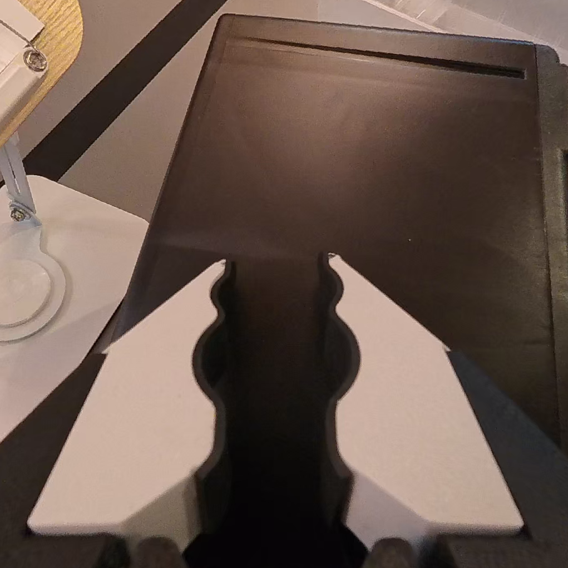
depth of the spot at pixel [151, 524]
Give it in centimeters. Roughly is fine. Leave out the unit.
6
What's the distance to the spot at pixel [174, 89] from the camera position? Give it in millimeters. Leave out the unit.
498
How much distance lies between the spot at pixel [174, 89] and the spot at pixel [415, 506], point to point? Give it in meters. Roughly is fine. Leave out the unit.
0.52
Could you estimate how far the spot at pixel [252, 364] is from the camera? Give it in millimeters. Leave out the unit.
143
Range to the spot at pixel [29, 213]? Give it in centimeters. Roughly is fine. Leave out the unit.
40
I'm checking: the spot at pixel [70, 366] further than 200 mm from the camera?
Yes
